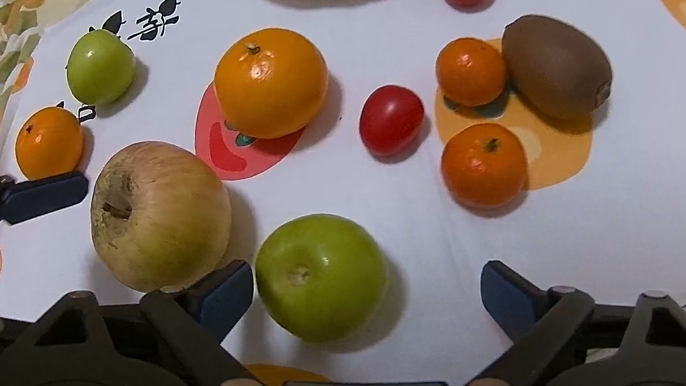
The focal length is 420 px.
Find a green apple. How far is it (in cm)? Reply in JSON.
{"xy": [320, 267], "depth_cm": 15.1}
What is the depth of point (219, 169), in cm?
23.4
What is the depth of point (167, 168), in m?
0.170
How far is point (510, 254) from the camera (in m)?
0.183
